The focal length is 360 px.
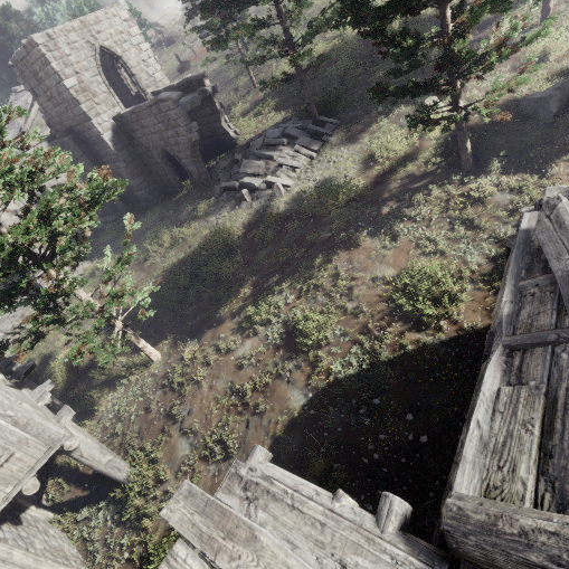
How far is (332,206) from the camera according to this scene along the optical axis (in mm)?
12660

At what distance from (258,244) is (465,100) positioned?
985cm

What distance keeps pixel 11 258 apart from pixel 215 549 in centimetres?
790

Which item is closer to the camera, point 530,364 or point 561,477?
point 561,477

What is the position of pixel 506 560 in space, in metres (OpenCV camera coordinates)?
(1.46, 1.80, 2.44)

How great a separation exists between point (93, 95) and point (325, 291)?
17.7 m

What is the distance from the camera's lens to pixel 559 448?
2.86m

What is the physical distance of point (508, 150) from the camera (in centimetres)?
1097

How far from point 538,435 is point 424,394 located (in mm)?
4869

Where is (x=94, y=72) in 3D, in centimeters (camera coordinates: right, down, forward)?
(-1029, -1153, 1880)

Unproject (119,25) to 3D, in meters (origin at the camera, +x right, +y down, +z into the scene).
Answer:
(-9.32, -14.64, 19.41)

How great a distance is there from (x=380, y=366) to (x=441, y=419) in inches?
65.6

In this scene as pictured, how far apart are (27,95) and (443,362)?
32839 millimetres

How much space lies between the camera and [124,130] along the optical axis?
2005 cm

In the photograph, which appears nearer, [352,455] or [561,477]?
[561,477]

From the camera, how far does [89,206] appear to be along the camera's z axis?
9.56m

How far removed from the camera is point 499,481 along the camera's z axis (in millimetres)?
2990

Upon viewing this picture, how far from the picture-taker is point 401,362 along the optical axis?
8.29m

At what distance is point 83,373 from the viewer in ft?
49.3

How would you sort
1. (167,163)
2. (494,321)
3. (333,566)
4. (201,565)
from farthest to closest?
(167,163) > (494,321) > (201,565) > (333,566)

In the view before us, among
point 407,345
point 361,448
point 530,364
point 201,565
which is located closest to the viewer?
point 530,364

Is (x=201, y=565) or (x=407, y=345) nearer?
(x=201, y=565)

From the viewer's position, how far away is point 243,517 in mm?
4053
